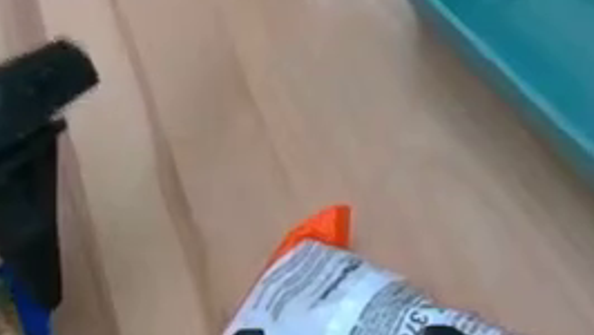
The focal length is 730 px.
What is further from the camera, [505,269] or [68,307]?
[68,307]

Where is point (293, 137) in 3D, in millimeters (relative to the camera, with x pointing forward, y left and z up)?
(318, 2, 13)

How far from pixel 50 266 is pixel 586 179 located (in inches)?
8.22

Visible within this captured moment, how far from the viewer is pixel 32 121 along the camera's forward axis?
0.23m

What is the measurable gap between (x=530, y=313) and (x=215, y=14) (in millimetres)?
215

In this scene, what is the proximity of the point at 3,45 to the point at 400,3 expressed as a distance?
23.1 cm

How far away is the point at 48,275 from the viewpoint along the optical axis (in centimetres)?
29.0

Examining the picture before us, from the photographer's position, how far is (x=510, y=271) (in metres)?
0.26

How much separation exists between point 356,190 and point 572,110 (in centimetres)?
8.8

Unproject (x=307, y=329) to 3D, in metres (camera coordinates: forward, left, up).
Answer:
(0.236, -0.003, -0.054)

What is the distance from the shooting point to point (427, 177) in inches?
11.37

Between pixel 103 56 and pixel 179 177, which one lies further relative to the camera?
pixel 103 56

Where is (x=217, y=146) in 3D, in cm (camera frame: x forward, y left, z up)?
(33.0, 3.6, 0.9)

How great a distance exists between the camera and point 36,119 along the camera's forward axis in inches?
9.24

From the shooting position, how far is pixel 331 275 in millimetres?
248

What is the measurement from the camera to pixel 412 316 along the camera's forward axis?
0.750 feet

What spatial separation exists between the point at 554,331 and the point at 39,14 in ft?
1.07

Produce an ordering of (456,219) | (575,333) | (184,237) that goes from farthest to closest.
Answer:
(184,237)
(456,219)
(575,333)

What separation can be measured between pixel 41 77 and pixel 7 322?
10.4 centimetres

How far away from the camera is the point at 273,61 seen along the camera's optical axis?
0.34 m

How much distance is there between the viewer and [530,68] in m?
0.30

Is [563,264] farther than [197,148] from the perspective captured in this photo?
No

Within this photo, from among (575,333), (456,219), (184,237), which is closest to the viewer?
(575,333)
